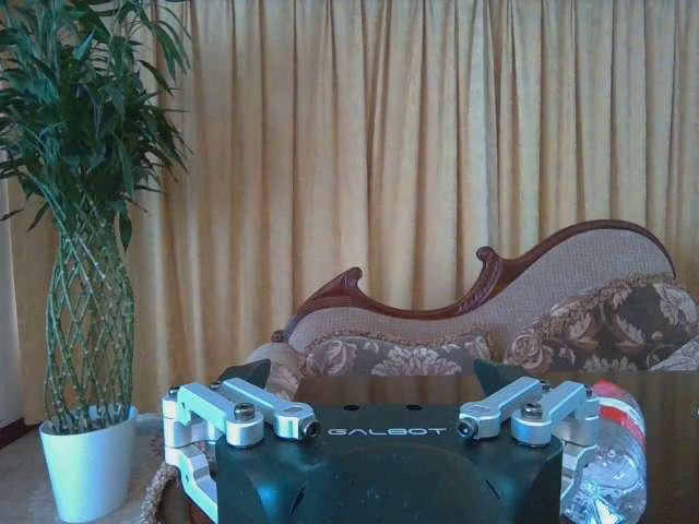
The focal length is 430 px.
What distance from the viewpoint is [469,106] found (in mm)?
2281

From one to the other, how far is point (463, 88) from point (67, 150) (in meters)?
1.86

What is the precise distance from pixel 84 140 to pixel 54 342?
0.73 meters

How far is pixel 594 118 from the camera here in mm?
2336

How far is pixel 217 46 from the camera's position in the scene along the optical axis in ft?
7.36

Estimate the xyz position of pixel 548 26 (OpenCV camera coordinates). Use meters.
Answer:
(1.067, -1.304, 2.306)

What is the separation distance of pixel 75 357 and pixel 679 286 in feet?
7.77

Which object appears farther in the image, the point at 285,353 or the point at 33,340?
the point at 33,340

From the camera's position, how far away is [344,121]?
2.29m

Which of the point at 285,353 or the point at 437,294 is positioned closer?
the point at 285,353

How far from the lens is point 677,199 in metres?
2.39

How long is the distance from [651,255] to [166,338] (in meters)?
2.33

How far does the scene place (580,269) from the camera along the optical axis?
174.5 cm

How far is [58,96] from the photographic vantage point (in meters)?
1.45

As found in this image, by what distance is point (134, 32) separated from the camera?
2.12m

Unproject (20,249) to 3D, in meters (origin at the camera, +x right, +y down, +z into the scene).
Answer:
(-1.759, -0.098, 2.267)

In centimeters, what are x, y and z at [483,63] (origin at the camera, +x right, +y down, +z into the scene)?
(69.7, -107.9, 226.1)

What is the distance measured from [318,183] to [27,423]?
2031 mm

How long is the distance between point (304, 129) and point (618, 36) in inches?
69.89

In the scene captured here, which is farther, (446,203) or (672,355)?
(446,203)

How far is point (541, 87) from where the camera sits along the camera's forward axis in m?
2.31
